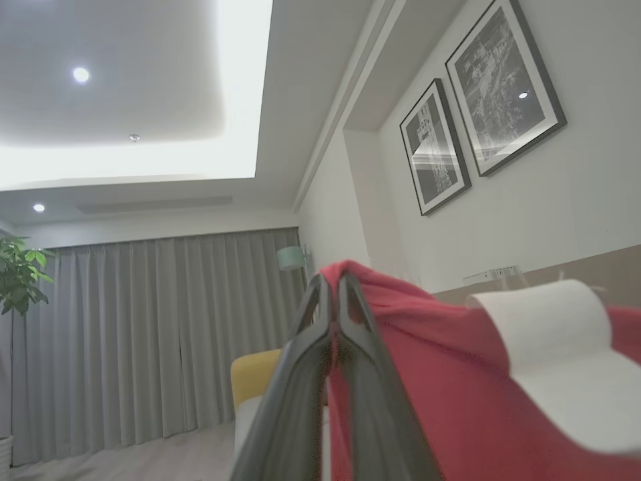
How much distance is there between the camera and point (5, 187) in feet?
9.06

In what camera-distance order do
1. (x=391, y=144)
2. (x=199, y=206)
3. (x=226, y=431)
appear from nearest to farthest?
(x=391, y=144) < (x=226, y=431) < (x=199, y=206)

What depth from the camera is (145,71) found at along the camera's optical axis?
2.11m

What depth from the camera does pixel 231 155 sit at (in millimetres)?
3126

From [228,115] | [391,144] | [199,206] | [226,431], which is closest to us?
[391,144]

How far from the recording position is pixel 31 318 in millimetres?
3233

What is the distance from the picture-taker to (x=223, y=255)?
3884mm

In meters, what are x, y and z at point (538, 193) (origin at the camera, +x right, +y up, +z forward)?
(0.834, 0.181, 1.215)

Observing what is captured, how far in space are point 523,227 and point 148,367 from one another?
3.61 meters

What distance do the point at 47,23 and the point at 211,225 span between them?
2386 mm

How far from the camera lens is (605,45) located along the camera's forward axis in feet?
3.12

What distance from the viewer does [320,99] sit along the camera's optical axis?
7.896 feet

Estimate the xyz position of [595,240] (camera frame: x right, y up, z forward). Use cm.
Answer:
(90.7, 0.0, 102.4)

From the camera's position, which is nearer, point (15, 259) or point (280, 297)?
point (15, 259)

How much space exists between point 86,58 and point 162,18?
56.9cm

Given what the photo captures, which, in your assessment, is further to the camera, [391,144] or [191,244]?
[191,244]

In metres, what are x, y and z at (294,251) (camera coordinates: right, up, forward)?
(-0.267, -0.118, 3.433)

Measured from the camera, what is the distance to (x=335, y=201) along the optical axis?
2675mm

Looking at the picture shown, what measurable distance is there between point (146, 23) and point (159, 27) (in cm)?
6.7

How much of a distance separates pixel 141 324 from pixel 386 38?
3.45 metres

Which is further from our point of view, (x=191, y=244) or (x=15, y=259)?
(x=191, y=244)

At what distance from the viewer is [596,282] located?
759 mm

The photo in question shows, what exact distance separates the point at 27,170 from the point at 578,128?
3.81 metres
